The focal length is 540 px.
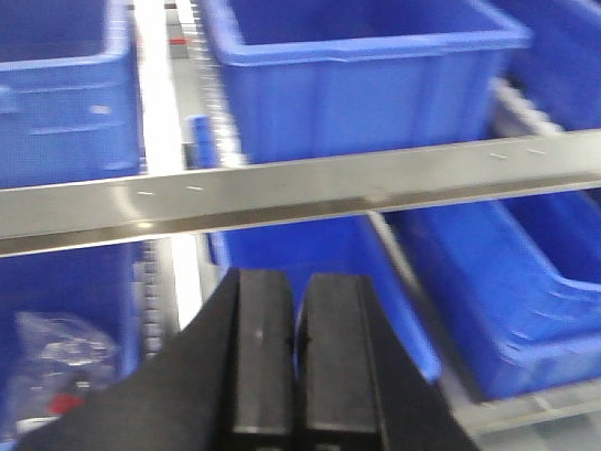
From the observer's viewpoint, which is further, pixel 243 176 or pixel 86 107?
pixel 243 176

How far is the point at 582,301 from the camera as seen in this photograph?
95.0 cm

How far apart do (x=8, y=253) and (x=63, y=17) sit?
1.429ft

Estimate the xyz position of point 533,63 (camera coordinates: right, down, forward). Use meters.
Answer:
(0.363, -0.254, 0.855)

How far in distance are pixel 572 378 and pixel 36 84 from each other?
3.652 feet

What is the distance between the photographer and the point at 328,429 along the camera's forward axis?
8.0cm

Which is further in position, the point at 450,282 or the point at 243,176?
the point at 450,282

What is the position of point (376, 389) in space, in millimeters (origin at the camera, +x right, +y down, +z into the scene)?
(11, 25, 85)

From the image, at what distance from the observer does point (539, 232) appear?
3.939 ft

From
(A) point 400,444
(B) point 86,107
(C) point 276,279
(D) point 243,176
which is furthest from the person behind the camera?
(D) point 243,176

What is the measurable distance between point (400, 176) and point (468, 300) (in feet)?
1.520

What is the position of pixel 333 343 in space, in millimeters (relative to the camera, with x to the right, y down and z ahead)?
(6, 20, 97)

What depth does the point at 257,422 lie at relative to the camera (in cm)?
8.2

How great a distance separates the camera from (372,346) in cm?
9.7

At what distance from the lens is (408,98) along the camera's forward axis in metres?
0.654

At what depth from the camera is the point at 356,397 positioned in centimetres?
8.6

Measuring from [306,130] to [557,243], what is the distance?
767mm

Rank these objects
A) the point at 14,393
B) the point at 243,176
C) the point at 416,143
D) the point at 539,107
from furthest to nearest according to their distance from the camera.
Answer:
the point at 14,393 → the point at 539,107 → the point at 416,143 → the point at 243,176

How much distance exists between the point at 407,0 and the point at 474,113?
27.6 centimetres

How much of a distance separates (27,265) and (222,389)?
114.0 centimetres

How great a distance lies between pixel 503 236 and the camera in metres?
0.972

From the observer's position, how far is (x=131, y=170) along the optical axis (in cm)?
63.1

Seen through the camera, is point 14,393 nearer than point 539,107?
No
